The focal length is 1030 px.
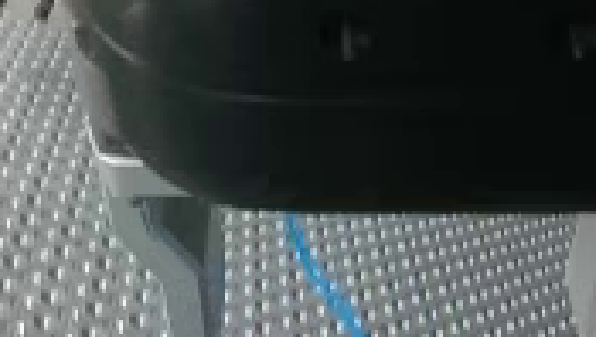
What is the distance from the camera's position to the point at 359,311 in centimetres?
54.1

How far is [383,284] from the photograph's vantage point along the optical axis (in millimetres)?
576

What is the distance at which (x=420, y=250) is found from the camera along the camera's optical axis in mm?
631

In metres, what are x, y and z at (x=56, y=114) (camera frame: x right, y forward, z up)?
(-0.143, 0.626, 0.032)

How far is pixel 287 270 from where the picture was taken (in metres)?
0.56

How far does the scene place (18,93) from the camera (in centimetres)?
63.1

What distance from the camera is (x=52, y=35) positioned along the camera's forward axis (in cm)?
73.0

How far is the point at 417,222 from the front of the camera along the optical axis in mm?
665

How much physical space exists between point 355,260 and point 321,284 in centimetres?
5.6

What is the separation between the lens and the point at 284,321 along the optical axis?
0.51 metres

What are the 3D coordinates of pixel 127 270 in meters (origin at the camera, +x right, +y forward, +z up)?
(-0.083, 0.501, -0.049)

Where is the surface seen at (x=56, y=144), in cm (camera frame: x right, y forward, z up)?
(-13.6, 59.1, 1.3)

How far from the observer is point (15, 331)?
43.3cm
